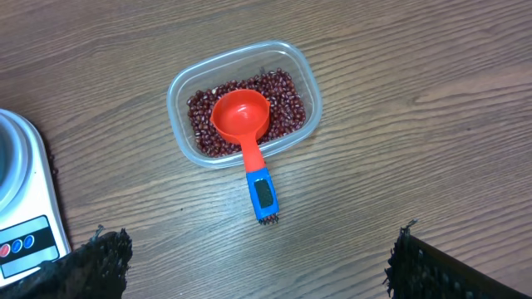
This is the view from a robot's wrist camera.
Report the distance the white scale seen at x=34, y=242 lies ahead of the fingertips along the gripper's heading. Measure in mm.
Answer:
168 millimeters
Report the distance the bowl seen at x=243, y=62 lies ahead of the fingertips along the gripper's heading. Measure in mm.
Answer:
247 millimeters
Report the distance the scoop lies ahead of the fingertips along the gripper's heading. Measure in mm.
Answer:
239 millimeters
